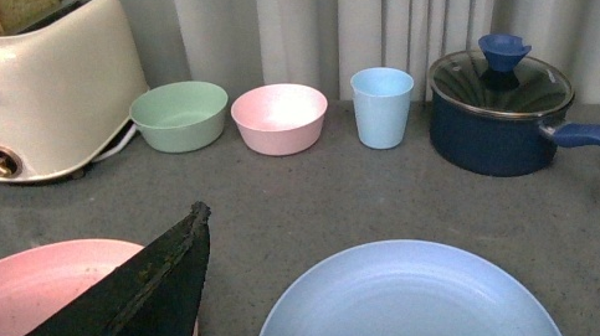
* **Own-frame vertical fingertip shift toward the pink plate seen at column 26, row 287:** Down.
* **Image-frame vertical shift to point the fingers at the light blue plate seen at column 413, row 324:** Down.
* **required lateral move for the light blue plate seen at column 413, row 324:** Right.
